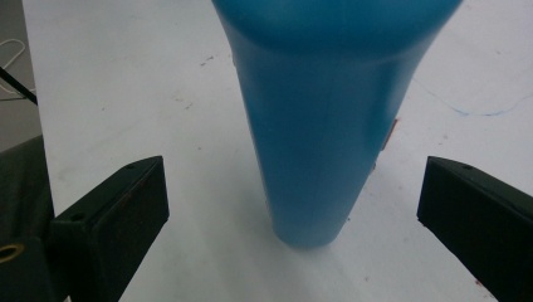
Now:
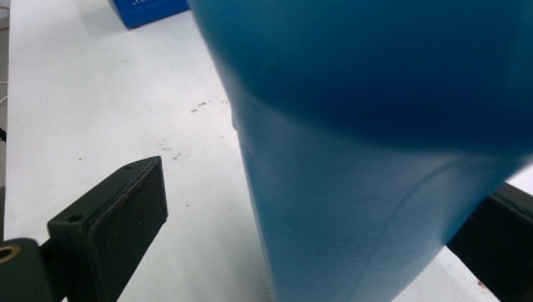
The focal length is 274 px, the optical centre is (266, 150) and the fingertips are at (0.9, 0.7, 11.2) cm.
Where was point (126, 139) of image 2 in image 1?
[142, 91]
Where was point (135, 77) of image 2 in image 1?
[145, 32]
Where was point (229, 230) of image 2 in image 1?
[236, 169]
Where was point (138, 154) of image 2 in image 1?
[154, 105]
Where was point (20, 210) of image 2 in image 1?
[58, 151]
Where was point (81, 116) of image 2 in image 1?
[99, 70]
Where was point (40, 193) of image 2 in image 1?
[73, 138]
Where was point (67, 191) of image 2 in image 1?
[95, 137]
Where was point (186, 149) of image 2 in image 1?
[196, 99]
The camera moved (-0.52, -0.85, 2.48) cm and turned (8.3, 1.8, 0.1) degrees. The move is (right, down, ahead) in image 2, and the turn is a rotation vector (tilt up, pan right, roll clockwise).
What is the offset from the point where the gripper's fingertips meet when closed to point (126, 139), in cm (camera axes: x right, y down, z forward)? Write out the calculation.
In image 1: (142, 91)
Lens distortion: small
With the camera's turn undone = (142, 91) rotated by (-8.3, -1.8, -0.1) degrees = (134, 131)
Disparity in x = 134 - 126 = 8 px, too small to triangulate
Estimated depth ≈ 23.0 cm
Right of the camera = (x - centre x) * depth / focal length = (126 - 266) * 23.0 / 274 = -11.8 cm
Down from the camera = (y - centre y) * depth / focal length = (139 - 150) * 23.0 / 274 = -0.9 cm
From the fingertips = (right, down, depth) - fingertips = (-11.8, -0.9, 23.0) - (0.9, 0.7, 11.2) = (-12.7, -1.6, 11.8) cm
Between the fingers? no
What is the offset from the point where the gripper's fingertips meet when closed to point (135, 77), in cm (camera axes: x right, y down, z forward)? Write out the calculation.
In image 1: (145, 32)
Lens distortion: small
With the camera's turn undone = (145, 32) rotated by (-8.3, -1.8, -0.1) degrees = (141, 76)
Disparity in x = 141 - 135 = 6 px, too small to triangulate
Estimated depth ≈ 28.2 cm
Right of the camera = (x - centre x) * depth / focal length = (135 - 266) * 28.2 / 274 = -13.5 cm
Down from the camera = (y - centre y) * depth / focal length = (77 - 150) * 28.2 / 274 = -7.5 cm
From the fingertips = (right, down, depth) - fingertips = (-13.5, -7.5, 28.2) - (0.9, 0.7, 11.2) = (-14.4, -8.2, 17.0) cm
Between the fingers? no
